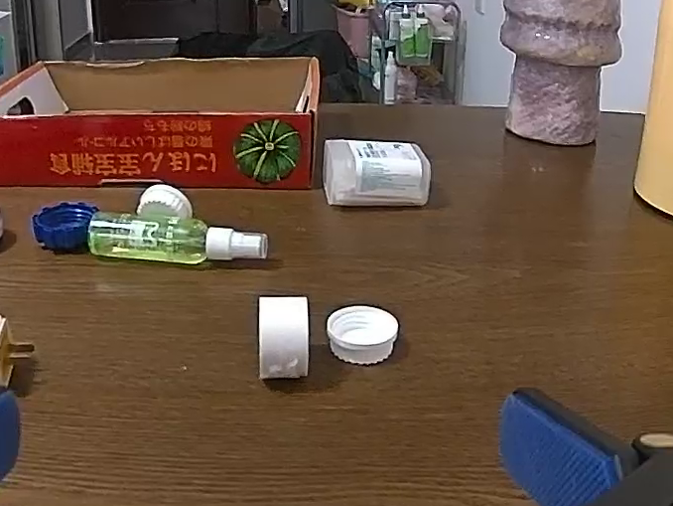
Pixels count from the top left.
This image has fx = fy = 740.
Is the white pill bottle at (376, 173) wider than 10 cm in width? Return JSON.
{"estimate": false}
Keeping the blue cap at (65, 225) where it is, which way must the white pill bottle at (376, 173) be moved to reach it, right or left? Return JSON.
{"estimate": "left"}
In camera terms, the target is the green spray bottle at (166, 240): what left/right, up/down and forward/back move should the open red cardboard box at (141, 153) make to get there? Give it in centimetres. Positive means right and down and forward. Return JSON.
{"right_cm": 4.0, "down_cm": 7.2, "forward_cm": -13.0}
